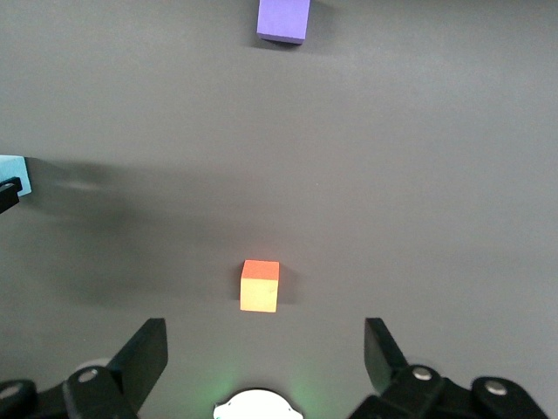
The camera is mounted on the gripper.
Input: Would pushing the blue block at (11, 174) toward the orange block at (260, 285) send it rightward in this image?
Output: Yes
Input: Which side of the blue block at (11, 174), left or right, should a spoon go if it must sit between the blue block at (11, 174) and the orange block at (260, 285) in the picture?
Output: Right
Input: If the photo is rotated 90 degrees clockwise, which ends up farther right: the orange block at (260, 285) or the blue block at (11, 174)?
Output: The blue block
